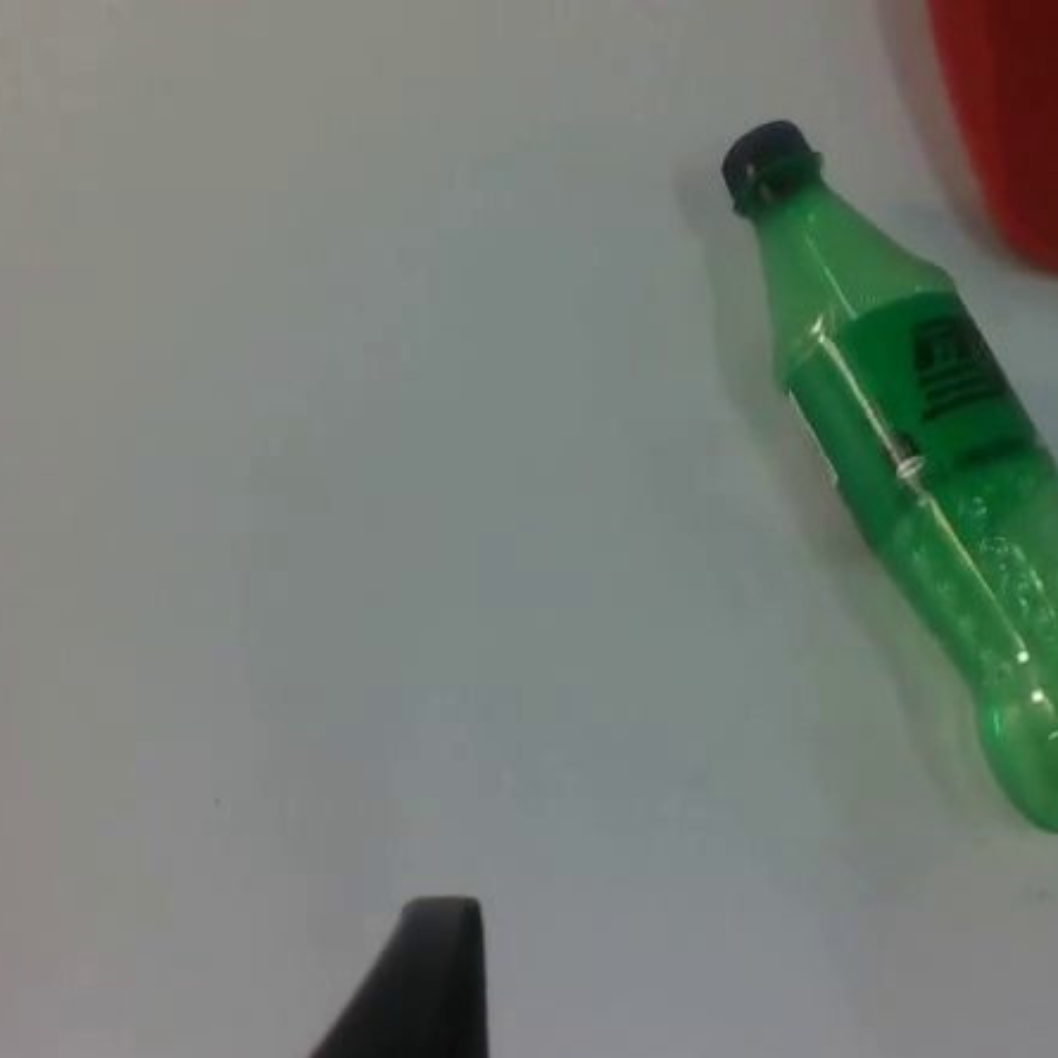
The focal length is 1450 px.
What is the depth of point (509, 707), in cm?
43.6
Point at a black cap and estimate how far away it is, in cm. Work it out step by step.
Pixel: (771, 160)
Endpoints: (725, 184), (806, 144)
Size in pixels = sqrt((806 - 725)**2 + (184 - 144)**2) = 90 px
True size ~ 2.8 cm
Depth = focal length * true size / size in pixels = 1450 * 2.8 / 90 = 45.1 cm
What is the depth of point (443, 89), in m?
0.523
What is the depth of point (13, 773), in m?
0.412
